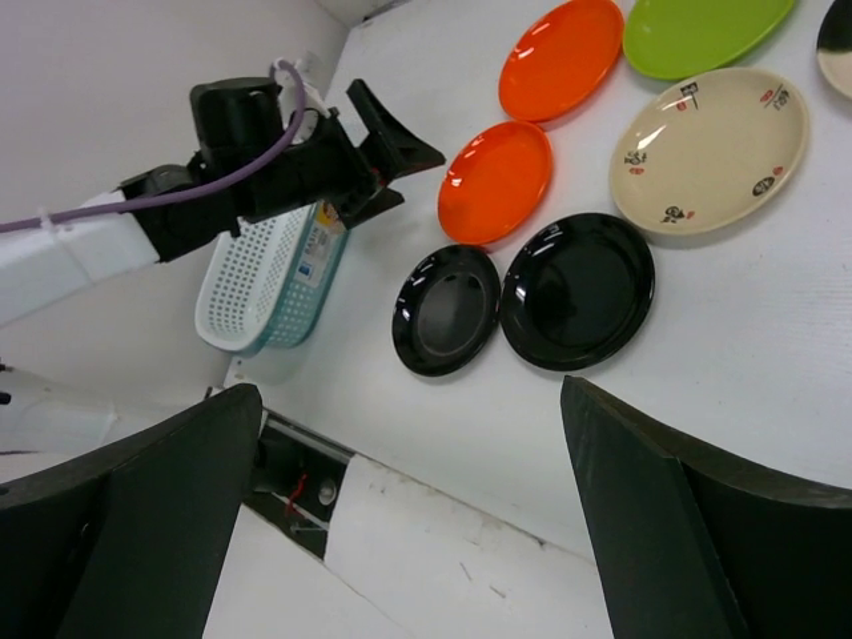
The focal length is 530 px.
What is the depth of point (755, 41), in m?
0.423
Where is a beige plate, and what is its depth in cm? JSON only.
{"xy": [714, 147], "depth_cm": 43.2}
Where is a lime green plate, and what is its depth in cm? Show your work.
Pixel: (675, 39)
Edge pixels: (623, 39), (762, 39)
Size in pixels = 762 - 623 = 139 px
True size ≈ 12.8 cm
Distance = focal length * true size / size in pixels = 530 * 12.8 / 139 = 48.8 cm
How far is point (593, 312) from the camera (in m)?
0.456
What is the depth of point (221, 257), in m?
0.843
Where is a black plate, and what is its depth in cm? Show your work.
Pixel: (578, 286)
Edge pixels: (517, 352), (637, 232)
Size in pixels = sqrt((637 - 517)^2 + (352 - 232)^2) = 170 px
True size ≈ 14.6 cm
Distance = focal length * true size / size in pixels = 530 * 14.6 / 170 = 45.5 cm
